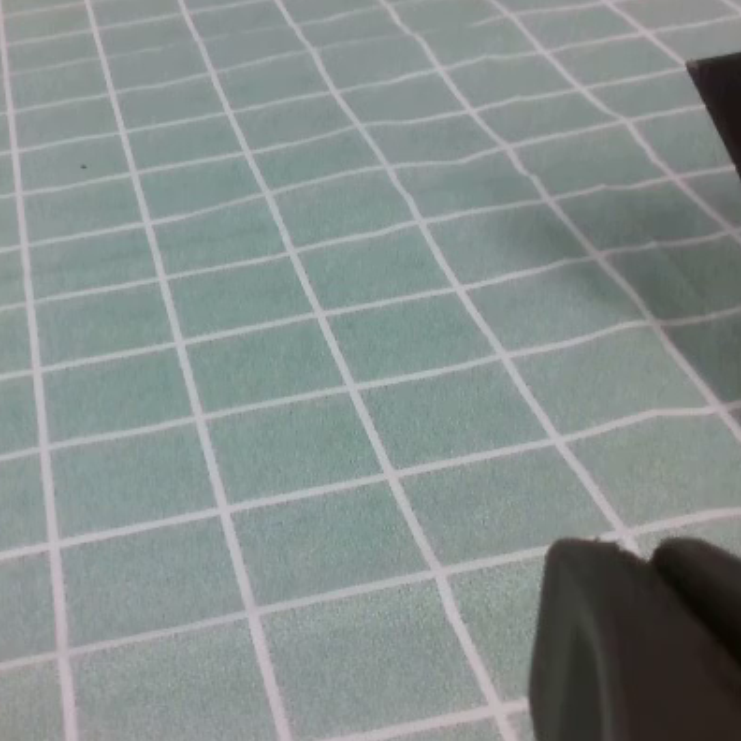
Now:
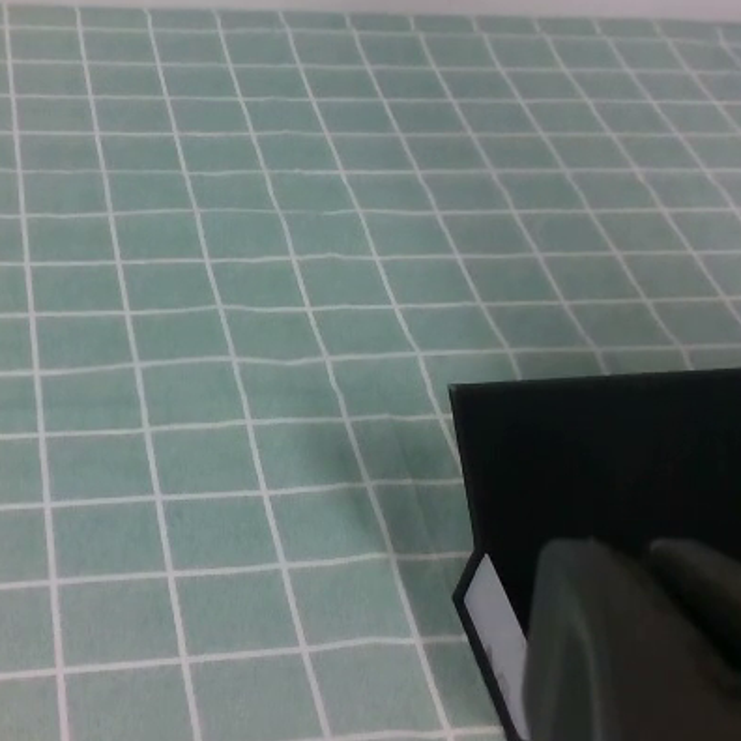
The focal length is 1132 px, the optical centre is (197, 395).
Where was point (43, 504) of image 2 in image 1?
[175, 343]
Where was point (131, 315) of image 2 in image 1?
[253, 153]
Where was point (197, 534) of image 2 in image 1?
[378, 342]
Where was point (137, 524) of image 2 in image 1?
[297, 345]
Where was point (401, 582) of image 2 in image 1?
[675, 349]
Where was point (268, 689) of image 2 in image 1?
[517, 490]
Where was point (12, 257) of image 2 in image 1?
[104, 129]
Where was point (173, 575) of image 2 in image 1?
[355, 388]
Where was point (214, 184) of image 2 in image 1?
[326, 25]
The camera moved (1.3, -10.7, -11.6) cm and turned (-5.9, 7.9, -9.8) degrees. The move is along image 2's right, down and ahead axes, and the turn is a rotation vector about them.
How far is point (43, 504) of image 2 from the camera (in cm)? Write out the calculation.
Match in image 1: (175, 343)
Lens distortion: small
Without the rotation = (175, 343) rotated by (5.9, -7.9, 9.8) degrees = (37, 208)
Shift in y = 208 - 504 = -296 px
Pixels from centre = 208 - 395 = -187 px
Depth = (focal length × move down - pixels from centre × move ahead) / shift = (1132 × (-10.7) - (-187) × (-11.6)) / (-296) = (-12112.4 - 2169.2) / (-296) = -14281.6 / (-296) = 48.2 cm
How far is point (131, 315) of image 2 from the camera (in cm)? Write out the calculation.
Match in image 1: (253, 153)
Lens distortion: small
Without the rotation = (253, 153) rotated by (5.9, -7.9, 9.8) degrees = (148, 28)
Shift in y = 28 - 315 = -287 px
Pixels from centre = 28 - 395 = -367 px
Depth = (focal length × move down - pixels from centre × move ahead) / shift = (1132 × (-10.7) - (-367) × (-11.6)) / (-287) = (-12112.4 - 4257.2) / (-287) = -16369.6 / (-287) = 57.0 cm
